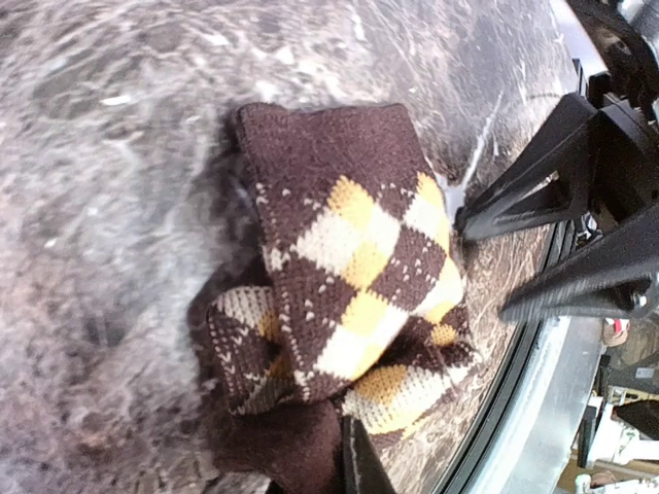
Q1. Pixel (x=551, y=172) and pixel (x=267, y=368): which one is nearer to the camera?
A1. pixel (x=267, y=368)

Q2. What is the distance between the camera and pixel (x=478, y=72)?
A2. 6.5 inches

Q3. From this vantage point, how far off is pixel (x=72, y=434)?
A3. 2.4 inches

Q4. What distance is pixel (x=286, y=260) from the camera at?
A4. 2.9 inches

